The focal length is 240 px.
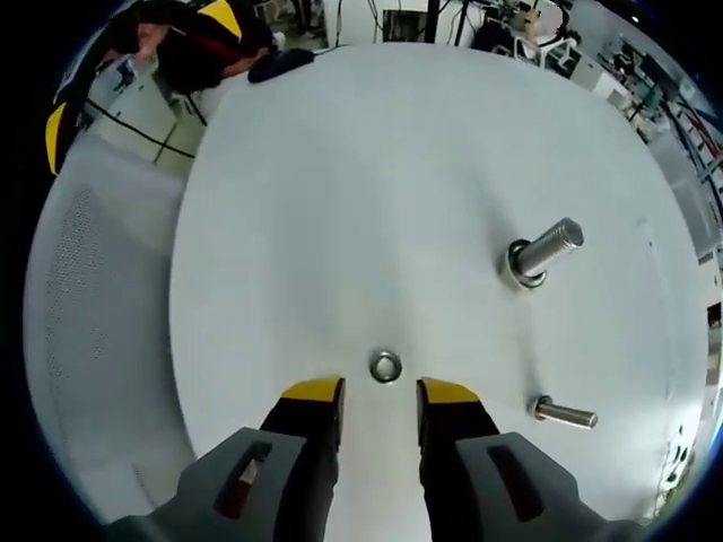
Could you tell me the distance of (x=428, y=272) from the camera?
6.04 inches

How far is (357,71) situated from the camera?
0.24 m

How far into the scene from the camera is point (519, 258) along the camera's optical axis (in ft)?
0.44

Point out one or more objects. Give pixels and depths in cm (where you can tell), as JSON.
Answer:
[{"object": "large upright bolt", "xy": [542, 251], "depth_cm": 11.0}, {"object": "thin small bolt", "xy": [565, 414]}]

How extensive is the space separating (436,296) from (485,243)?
0.06 metres

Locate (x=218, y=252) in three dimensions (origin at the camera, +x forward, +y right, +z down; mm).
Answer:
(163, -120, -19)

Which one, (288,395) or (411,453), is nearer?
(288,395)

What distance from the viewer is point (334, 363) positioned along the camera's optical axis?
0.14m

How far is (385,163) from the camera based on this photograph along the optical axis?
18.2cm

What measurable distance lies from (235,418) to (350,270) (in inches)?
5.27

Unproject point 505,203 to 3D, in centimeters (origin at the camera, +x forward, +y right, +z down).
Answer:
(16.9, 11.2, -6.0)

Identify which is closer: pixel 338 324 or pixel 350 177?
pixel 338 324

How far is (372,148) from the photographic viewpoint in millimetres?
188

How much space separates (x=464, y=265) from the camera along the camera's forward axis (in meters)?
0.15

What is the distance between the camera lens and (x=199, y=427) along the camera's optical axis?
0.398 ft

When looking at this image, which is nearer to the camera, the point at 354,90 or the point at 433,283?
the point at 433,283

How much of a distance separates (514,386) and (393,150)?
20.7 cm

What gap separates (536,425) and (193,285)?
283 millimetres
